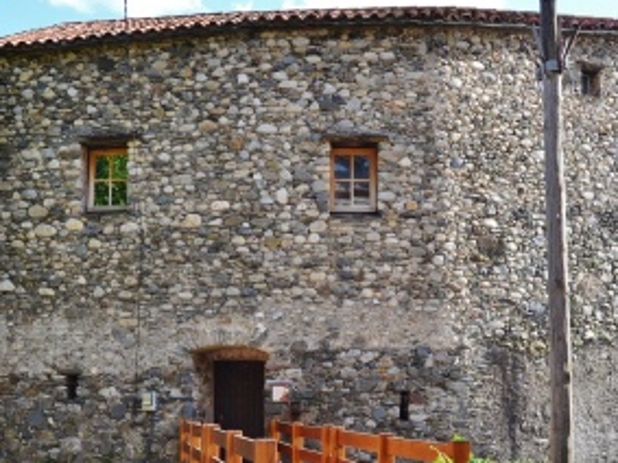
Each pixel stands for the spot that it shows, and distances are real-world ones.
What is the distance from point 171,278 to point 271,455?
19.2 ft

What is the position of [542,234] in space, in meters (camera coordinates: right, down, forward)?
(2.88, 0.05, 11.52)

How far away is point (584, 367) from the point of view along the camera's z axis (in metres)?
11.3

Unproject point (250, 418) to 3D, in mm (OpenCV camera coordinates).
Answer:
(-771, 2440, 11748)

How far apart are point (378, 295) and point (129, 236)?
315cm

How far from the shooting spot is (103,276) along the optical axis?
1117 centimetres

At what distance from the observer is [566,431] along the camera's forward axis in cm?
682

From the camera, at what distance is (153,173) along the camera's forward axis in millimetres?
11339

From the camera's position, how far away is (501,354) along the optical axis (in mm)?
10941

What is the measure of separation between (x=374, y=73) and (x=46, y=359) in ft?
17.5

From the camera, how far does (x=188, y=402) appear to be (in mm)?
10777

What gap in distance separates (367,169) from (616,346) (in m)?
3.89

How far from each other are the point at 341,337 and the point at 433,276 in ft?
4.27

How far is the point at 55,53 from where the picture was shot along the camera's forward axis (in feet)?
38.7

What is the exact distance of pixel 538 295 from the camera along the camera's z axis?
11.3 meters

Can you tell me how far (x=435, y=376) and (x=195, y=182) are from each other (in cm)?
373

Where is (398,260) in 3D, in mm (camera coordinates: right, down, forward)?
(1060, 357, 10949)

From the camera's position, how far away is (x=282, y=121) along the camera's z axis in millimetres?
11202
